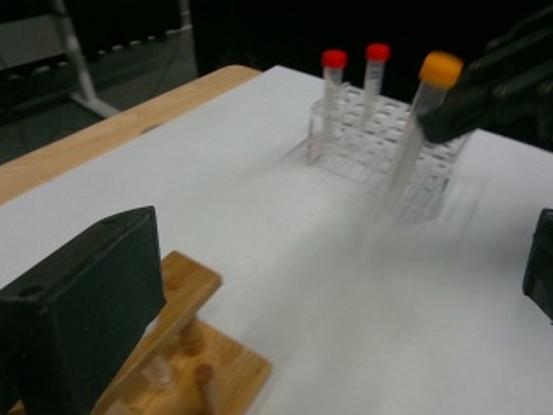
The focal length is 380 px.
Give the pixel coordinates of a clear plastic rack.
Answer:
[374, 147]

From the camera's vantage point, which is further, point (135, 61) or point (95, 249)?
point (135, 61)

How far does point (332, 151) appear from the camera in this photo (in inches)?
16.11

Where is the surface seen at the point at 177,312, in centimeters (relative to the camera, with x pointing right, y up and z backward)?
(-4.9, -5.2, -19.2)

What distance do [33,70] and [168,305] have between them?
2.215 metres

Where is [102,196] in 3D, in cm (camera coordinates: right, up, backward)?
(-17.1, 1.1, -38.6)

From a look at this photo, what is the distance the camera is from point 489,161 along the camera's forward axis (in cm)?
44.3

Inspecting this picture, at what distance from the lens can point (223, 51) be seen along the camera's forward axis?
4.830ft

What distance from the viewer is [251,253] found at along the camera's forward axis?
13.10 inches

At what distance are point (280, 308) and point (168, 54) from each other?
7.575 feet

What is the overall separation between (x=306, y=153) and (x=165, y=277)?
9.89 inches

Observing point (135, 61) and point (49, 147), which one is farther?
point (135, 61)

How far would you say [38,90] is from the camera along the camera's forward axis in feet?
6.145

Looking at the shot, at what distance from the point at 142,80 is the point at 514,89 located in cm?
206.9

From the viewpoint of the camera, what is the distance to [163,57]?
87.77 inches

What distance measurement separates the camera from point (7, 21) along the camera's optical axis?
4.708 feet

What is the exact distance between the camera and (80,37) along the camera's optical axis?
2030mm

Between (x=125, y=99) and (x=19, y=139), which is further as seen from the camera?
(x=125, y=99)
